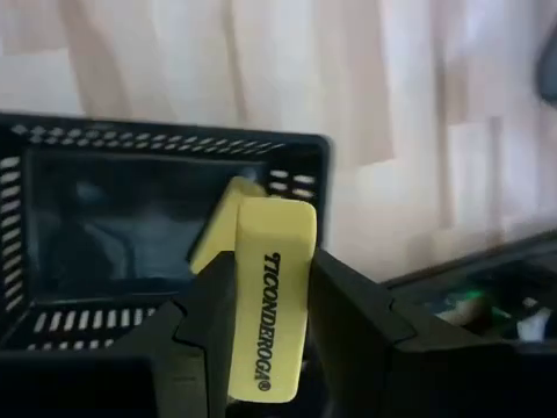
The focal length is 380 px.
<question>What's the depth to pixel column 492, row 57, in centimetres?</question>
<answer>26.4 cm.</answer>
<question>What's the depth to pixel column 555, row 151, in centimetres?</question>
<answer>30.1 cm.</answer>
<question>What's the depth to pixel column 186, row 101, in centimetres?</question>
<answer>20.2 cm.</answer>
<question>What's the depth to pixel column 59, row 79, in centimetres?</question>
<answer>17.9 cm.</answer>
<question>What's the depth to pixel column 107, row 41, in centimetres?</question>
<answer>18.3 cm.</answer>
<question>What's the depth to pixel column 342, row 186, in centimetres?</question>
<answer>24.6 cm.</answer>
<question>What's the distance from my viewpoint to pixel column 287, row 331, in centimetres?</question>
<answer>10.3 cm.</answer>
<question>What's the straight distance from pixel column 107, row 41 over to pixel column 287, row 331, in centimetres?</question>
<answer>16.8 cm.</answer>
